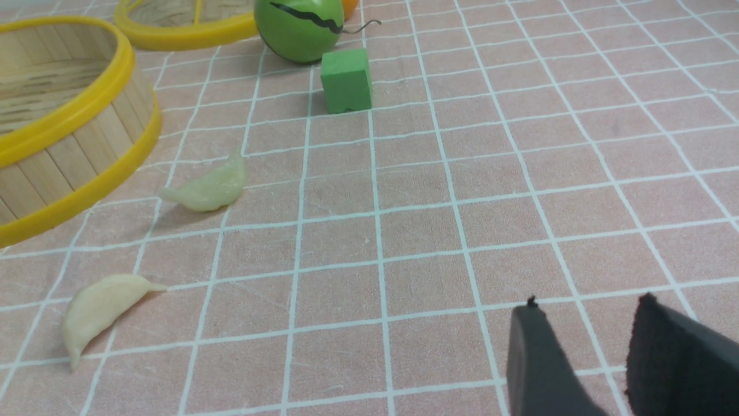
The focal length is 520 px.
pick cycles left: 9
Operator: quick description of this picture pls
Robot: A gripper is over a pinkish checked surface with two pale dumpling-like pieces, a green block, a round green object and yellow-rimmed round containers.
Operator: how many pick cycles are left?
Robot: There are 9 pick cycles left.
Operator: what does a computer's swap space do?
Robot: It uses disk storage to hold memory pages that are moved out of RAM.
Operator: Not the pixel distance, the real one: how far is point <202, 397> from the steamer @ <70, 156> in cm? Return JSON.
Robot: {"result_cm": 19.2}
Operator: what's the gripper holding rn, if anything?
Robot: Nothing, it's empty.
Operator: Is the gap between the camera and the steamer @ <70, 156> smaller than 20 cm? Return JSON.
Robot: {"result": false}
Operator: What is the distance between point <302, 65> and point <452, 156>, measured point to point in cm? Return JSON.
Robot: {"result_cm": 19.2}
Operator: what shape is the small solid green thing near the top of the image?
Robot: A cube.
